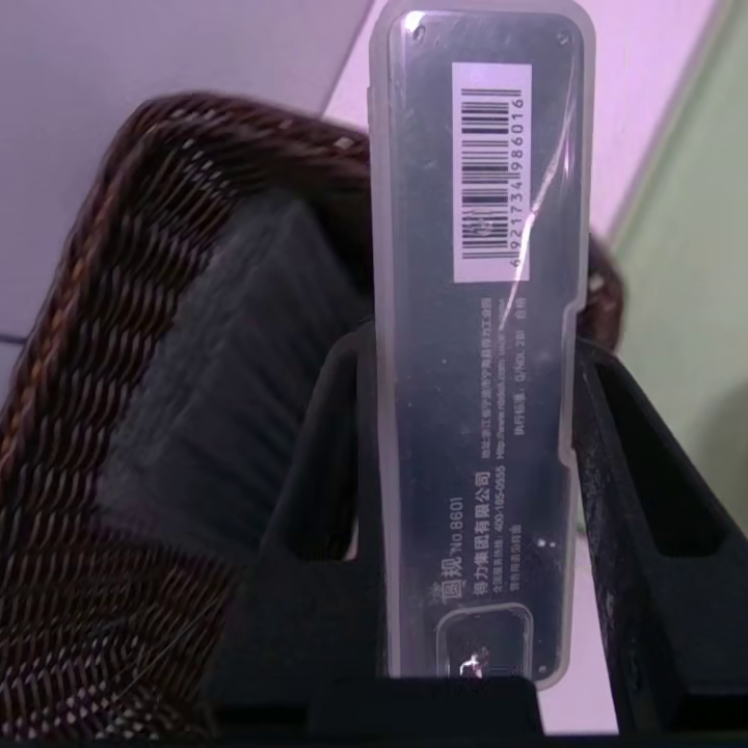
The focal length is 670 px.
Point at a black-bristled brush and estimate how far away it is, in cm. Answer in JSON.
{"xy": [196, 463], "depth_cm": 21.9}
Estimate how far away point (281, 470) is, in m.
0.243
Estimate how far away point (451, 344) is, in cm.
10.9
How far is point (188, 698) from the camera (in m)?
0.330
